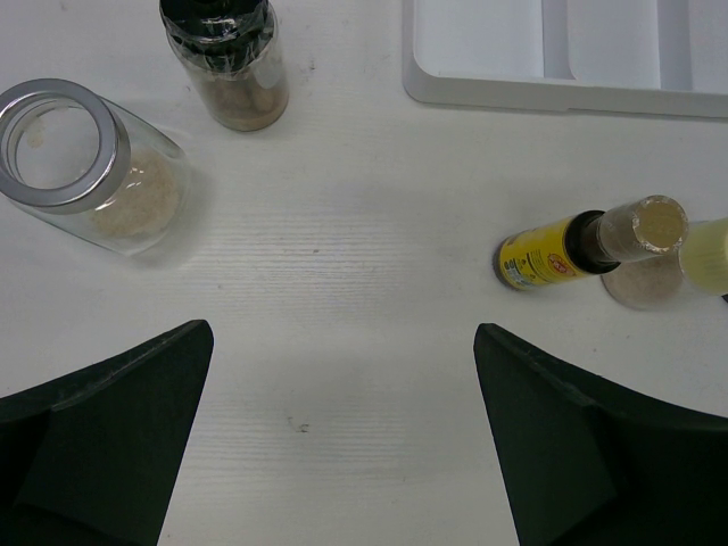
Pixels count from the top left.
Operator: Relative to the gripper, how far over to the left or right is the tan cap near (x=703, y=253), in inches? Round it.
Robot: right: 8
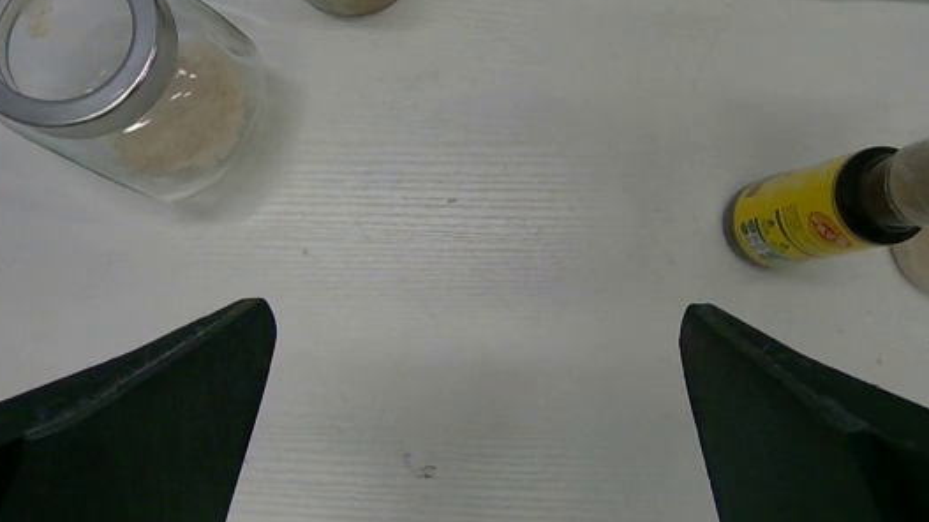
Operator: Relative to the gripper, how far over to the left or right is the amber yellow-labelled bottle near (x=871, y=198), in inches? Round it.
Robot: right: 5
